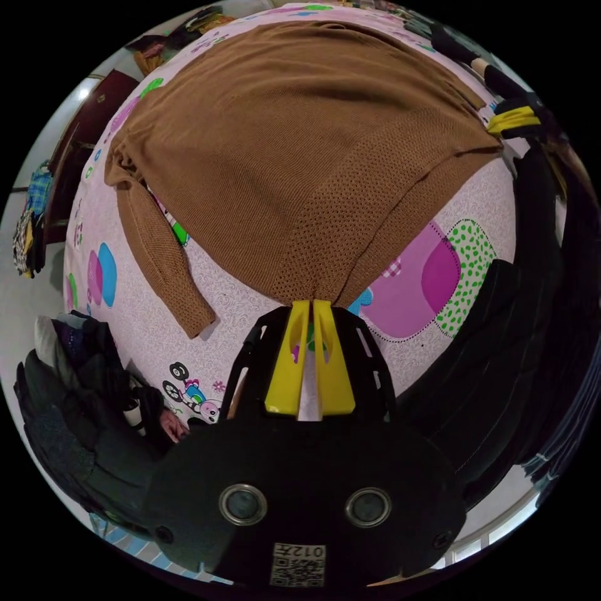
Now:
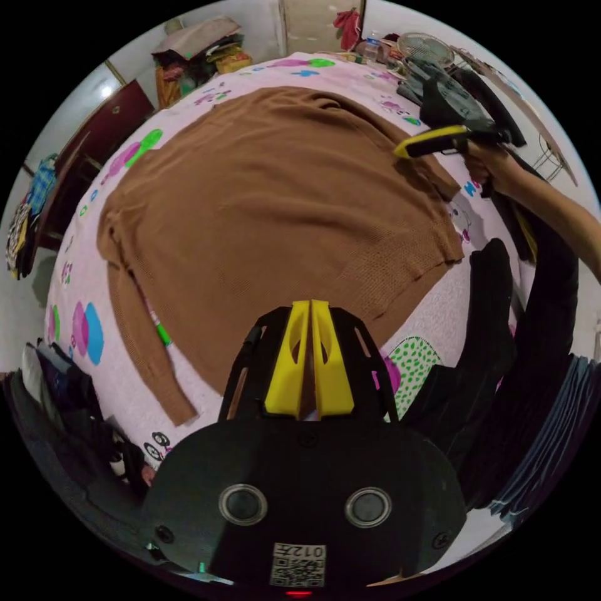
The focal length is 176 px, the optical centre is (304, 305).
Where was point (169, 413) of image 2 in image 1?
[186, 324]
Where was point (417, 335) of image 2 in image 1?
[473, 219]
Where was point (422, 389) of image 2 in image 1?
[482, 289]
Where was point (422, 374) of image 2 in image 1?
[481, 269]
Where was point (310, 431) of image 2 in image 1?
on the gripper
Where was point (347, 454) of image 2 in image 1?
on the gripper
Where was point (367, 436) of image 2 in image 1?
on the gripper
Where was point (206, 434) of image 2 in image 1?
on the gripper
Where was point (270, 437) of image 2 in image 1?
on the gripper
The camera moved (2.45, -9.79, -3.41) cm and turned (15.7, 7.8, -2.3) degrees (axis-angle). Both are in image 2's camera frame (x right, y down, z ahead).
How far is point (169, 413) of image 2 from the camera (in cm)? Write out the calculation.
Same point in image 1: (186, 324)
Lens distortion: too large to triangulate
Estimated depth ≈ 20.2 cm
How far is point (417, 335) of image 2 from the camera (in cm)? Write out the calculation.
Same point in image 1: (473, 219)
Lens distortion: too large to triangulate
Estimated depth ≈ 22.9 cm
